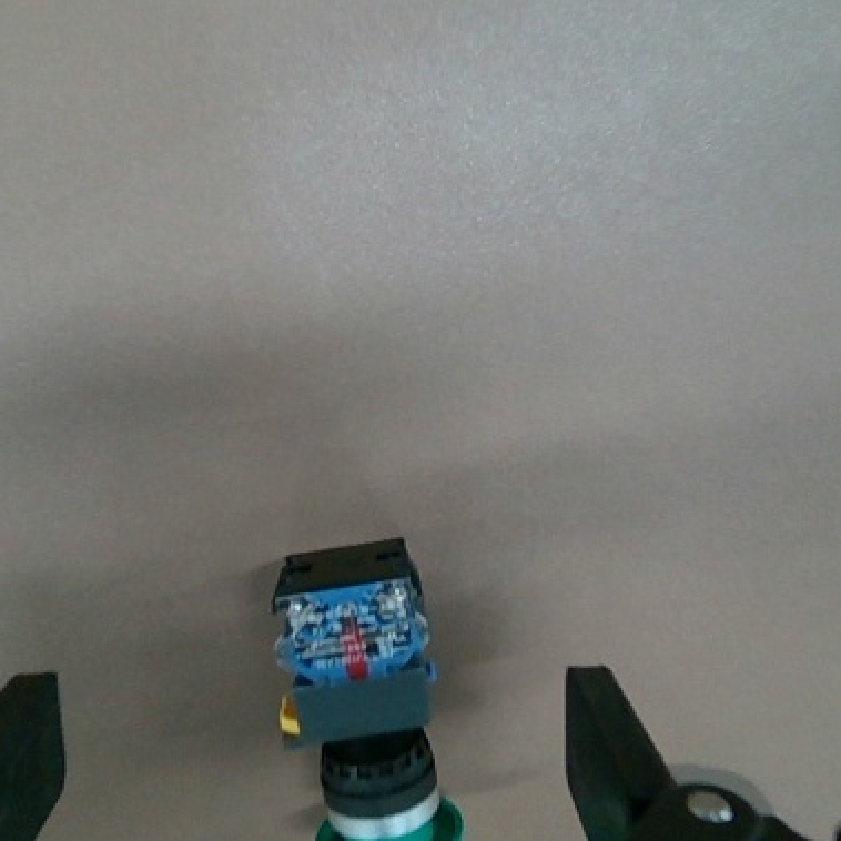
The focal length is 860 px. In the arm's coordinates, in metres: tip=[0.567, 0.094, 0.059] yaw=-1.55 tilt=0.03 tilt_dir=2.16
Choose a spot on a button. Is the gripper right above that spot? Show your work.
Button: pixel (360, 715)
Going straight down, the gripper lands at: (326, 606)
Gap right in the picture ≈ 0.007 m
Gap up in the picture ≈ -0.025 m
Picture right, in the arm's axes = (cos(yaw), sin(yaw)) = (cos(-1.55), sin(-1.55)) = (0.021, -1.000)
Picture up, in the arm's axes = (-sin(yaw), cos(yaw)) = (1.000, 0.021)
Move = gap right · picture right + gap up · picture up = 0.007 · (0.021, -1.000) + (-0.025) · (1.000, 0.021) = (-0.025, -0.008) m
Target = tip + move = (0.567, 0.094) + (-0.025, -0.008) = (0.542, 0.086) m
Length of the move = √((-0.025)² + (-0.008)²) = 0.026 m
Lined up (within 0.02 m)? 0.026 ≥ 0.02, so no
